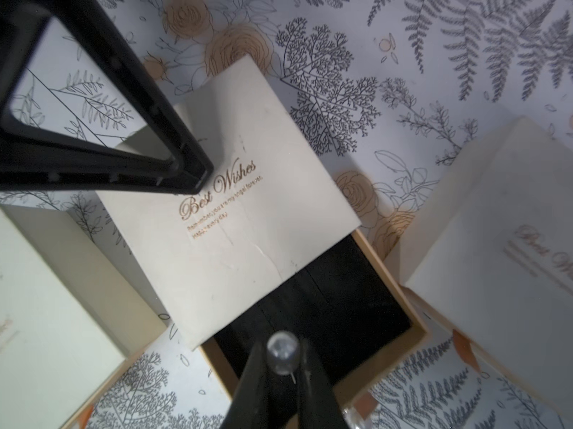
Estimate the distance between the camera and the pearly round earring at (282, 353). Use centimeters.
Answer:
Approximately 8.5 cm
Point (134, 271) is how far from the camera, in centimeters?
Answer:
Approximately 14.0 cm
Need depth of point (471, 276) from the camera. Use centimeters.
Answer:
Approximately 10.8 cm
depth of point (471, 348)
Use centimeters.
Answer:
Approximately 12.0 cm
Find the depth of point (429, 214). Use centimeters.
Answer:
Approximately 13.0 cm
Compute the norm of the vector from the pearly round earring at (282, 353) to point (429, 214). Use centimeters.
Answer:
Approximately 10.0 cm
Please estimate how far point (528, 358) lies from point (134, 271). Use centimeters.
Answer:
Approximately 19.9 cm
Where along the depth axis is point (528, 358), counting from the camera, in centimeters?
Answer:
Approximately 10.7 cm
